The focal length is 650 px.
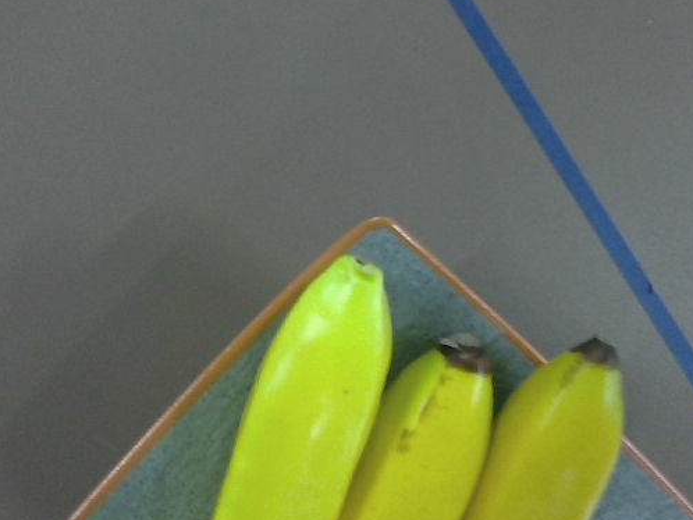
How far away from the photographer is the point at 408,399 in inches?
7.62

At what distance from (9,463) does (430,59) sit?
0.228 metres

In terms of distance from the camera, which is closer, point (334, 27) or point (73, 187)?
point (73, 187)

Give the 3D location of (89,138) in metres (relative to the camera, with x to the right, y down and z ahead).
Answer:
(-0.096, -0.046, 0.237)

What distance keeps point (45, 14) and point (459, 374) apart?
196 mm

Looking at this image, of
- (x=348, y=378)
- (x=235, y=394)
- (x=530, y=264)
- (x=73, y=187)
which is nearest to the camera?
(x=348, y=378)

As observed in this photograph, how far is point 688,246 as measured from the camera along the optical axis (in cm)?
30.4

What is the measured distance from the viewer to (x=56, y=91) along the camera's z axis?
23.4 centimetres

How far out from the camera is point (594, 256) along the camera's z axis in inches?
11.49

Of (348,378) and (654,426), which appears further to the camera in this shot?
(654,426)

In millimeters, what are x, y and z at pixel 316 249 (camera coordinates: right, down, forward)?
(-12, -4, 259)

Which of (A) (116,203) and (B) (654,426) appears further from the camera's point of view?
(B) (654,426)

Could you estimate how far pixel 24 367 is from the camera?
0.754 ft

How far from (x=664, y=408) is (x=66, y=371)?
0.256m

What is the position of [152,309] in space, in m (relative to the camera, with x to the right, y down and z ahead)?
(-0.074, 0.019, 0.242)

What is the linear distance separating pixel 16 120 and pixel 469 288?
19.0 cm

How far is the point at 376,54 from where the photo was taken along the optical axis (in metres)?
0.267

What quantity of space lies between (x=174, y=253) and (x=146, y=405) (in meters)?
0.058

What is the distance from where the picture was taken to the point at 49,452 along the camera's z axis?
23.2 cm

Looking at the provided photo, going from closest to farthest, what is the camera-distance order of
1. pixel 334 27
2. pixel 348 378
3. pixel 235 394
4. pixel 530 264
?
1. pixel 348 378
2. pixel 235 394
3. pixel 334 27
4. pixel 530 264

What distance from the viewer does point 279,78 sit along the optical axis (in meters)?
0.256

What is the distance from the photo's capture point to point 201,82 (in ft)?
0.814
